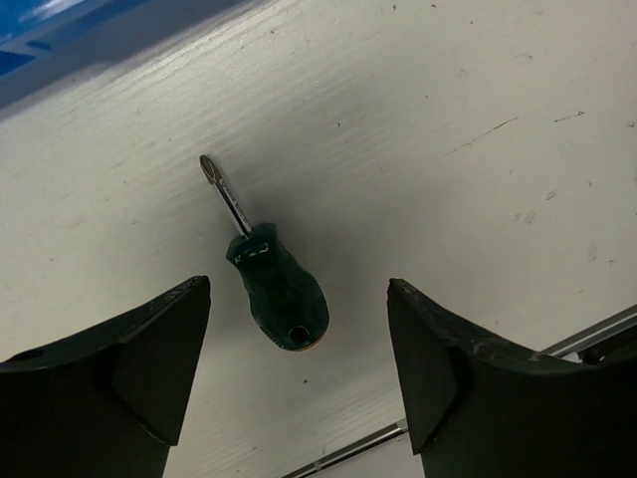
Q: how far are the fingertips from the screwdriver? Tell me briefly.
The screwdriver lies roughly 0.026 m from the fingertips.
